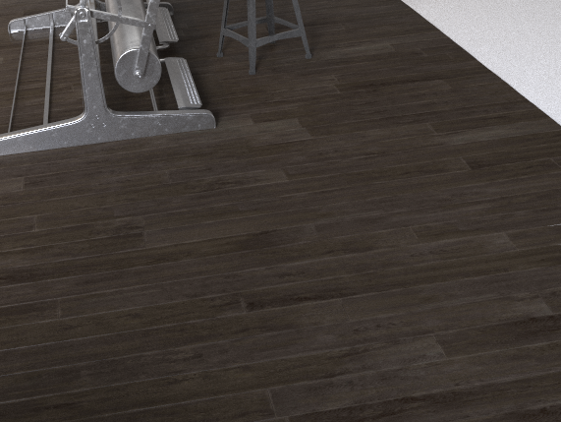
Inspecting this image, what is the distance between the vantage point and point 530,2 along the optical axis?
5.02 meters

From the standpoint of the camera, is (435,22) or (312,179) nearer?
(312,179)

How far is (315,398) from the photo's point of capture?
2.23m

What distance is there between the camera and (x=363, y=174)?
10.7 feet

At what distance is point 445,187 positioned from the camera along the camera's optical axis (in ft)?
10.4

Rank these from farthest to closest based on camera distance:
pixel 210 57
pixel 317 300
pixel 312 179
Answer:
pixel 210 57
pixel 312 179
pixel 317 300

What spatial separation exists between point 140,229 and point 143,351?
665mm

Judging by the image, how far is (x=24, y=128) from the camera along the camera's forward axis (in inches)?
149

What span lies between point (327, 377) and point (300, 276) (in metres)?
0.46

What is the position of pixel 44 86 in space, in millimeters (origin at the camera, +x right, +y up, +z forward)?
(-1165, 616, 4217)

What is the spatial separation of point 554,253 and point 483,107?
1.14m

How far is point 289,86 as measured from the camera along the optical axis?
4.07m

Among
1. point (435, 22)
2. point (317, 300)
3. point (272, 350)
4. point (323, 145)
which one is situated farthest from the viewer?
point (435, 22)

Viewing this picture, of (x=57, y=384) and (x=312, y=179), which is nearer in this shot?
(x=57, y=384)

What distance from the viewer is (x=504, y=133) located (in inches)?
139

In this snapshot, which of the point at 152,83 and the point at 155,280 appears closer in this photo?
the point at 155,280

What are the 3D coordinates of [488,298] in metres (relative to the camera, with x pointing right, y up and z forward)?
(0.60, -0.25, 2.57)

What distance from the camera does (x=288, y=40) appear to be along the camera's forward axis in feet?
15.2

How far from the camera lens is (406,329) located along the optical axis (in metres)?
2.46

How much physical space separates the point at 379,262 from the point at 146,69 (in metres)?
1.43

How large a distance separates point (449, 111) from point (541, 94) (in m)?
0.45

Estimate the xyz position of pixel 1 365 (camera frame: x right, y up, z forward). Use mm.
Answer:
(-766, -423, 2373)

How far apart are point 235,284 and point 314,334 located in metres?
0.34
